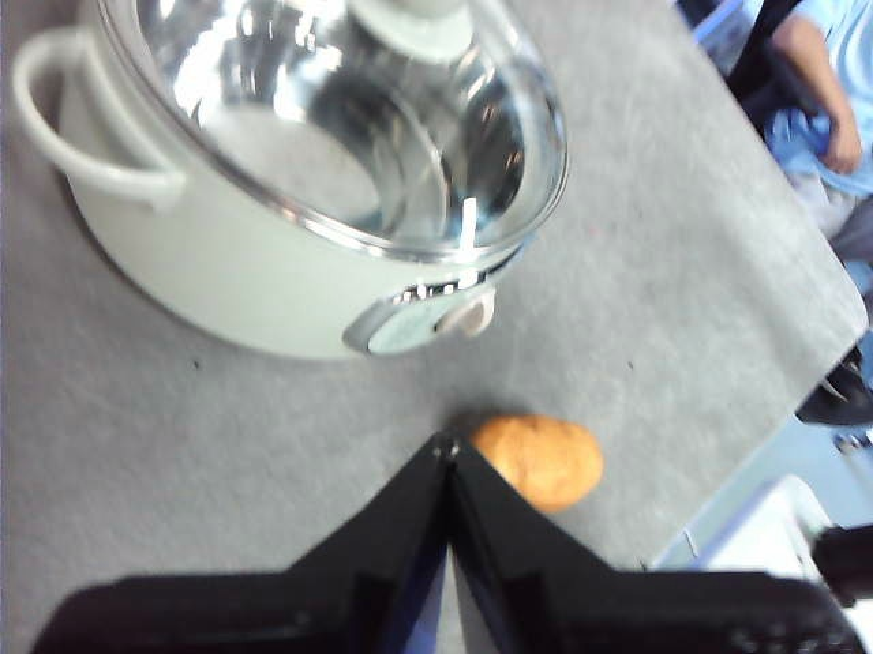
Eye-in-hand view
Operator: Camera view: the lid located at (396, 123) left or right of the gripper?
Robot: Left.
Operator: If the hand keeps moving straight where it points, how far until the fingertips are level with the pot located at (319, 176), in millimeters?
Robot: 311 mm.
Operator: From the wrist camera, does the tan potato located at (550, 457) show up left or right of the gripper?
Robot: Right.
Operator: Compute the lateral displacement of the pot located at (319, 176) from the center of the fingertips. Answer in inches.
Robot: Left by 3 in.
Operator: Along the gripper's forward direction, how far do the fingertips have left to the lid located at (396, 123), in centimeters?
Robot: 34 cm.
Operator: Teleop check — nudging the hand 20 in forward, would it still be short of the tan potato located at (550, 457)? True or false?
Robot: False.
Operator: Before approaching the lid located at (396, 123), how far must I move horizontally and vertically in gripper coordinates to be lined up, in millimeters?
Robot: Left by 35 mm, up by 54 mm.
